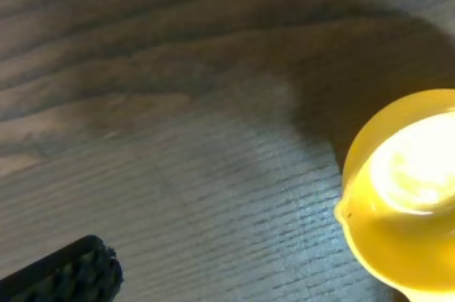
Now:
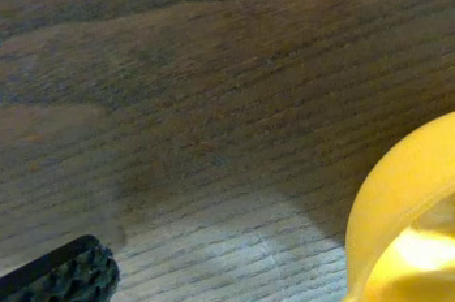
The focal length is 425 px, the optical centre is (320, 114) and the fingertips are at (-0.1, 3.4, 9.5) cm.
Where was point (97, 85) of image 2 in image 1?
[186, 82]
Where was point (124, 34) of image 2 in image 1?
[205, 50]
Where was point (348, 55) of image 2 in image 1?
[345, 63]
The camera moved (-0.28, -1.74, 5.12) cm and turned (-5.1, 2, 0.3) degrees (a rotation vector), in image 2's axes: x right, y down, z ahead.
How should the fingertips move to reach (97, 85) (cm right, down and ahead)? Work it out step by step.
In image 1: (186, 82)
Lens distortion: small
Without the rotation = (186, 82) rotated by (5.1, -2, -0.3) degrees = (168, 44)
Parallax in x = 168 - 97 = 71 px
Pixels from centre = 168 - 320 = -152 px
Depth = (focal length * move right - pixels from centre * move ahead) / parallax = (425 * (-0.28) - (-152) * 5.12) / 71 = (-119 - (-778.24)) / 71 = 659.24 / 71 = 9.3 cm
Right of the camera = (x - centre x) * depth / focal length = (97 - 320) * 9.3 / 425 = -4.9 cm
Down from the camera = (y - centre y) * depth / focal length = (85 - 114) * 9.3 / 425 = -0.6 cm
From the fingertips = (right, down, depth) - fingertips = (-4.9, -0.6, 9.3) - (-0.1, 3.4, 9.5) = (-4.8, -4.0, -0.2) cm
Would closing now pinch that exact spot? no
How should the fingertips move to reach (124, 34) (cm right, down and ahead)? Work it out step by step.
In image 1: (205, 50)
Lens distortion: small
Without the rotation = (205, 50) rotated by (5.1, -2, -0.3) degrees = (186, 10)
Parallax in x = 186 - 124 = 62 px
Pixels from centre = 186 - 320 = -134 px
Depth = (focal length * move right - pixels from centre * move ahead) / parallax = (425 * (-0.28) - (-134) * 5.12) / 62 = (-119 - (-686.08)) / 62 = 567.08 / 62 = 9.1 cm
Right of the camera = (x - centre x) * depth / focal length = (124 - 320) * 9.1 / 425 = -4.2 cm
Down from the camera = (y - centre y) * depth / focal length = (34 - 114) * 9.1 / 425 = -1.7 cm
From the fingertips = (right, down, depth) - fingertips = (-4.2, -1.7, 9.1) - (-0.1, 3.4, 9.5) = (-4.1, -5.1, -0.4) cm
Would closing now pinch that exact spot? no
